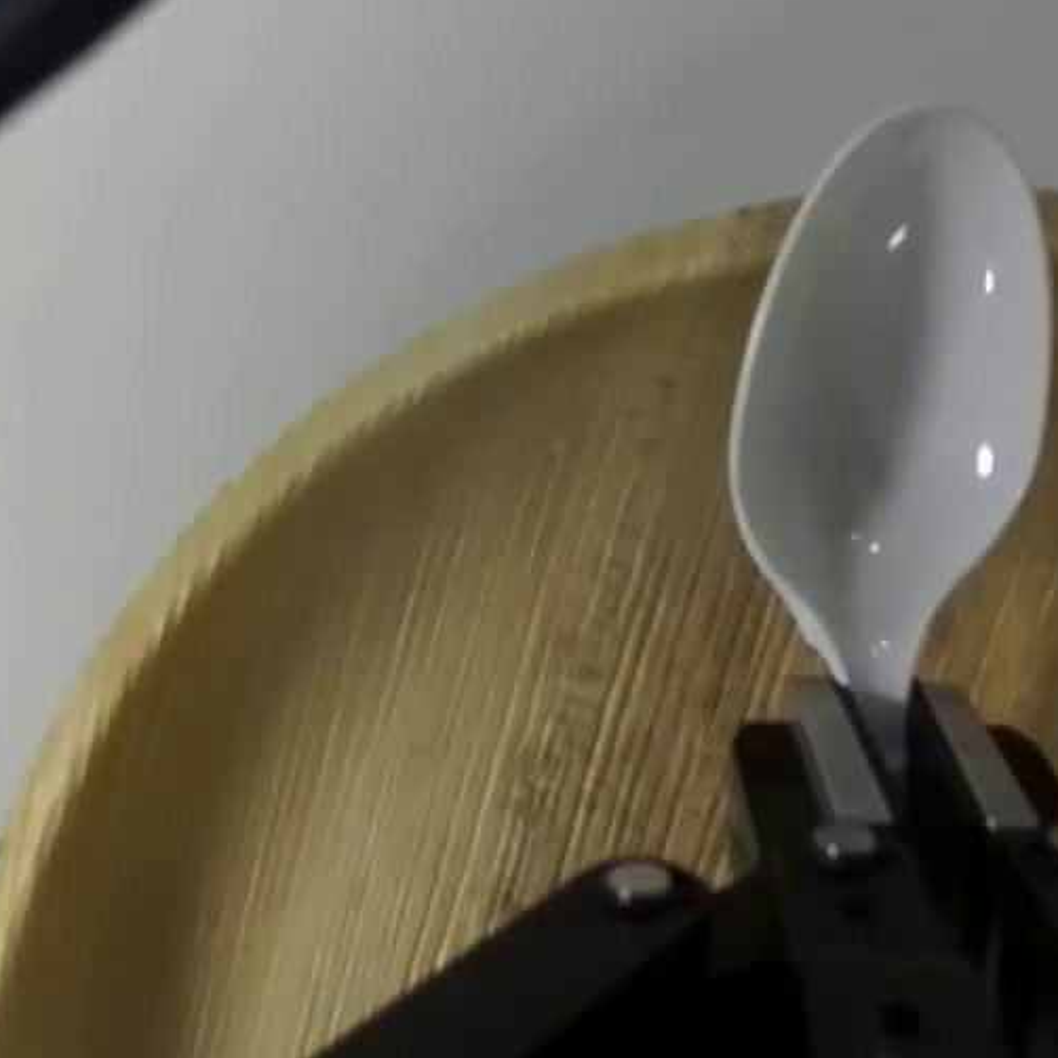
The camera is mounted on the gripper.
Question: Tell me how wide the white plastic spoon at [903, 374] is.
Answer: It measures about 3.6 centimeters.

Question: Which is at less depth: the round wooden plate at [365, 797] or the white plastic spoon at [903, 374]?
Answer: The white plastic spoon sits closer.

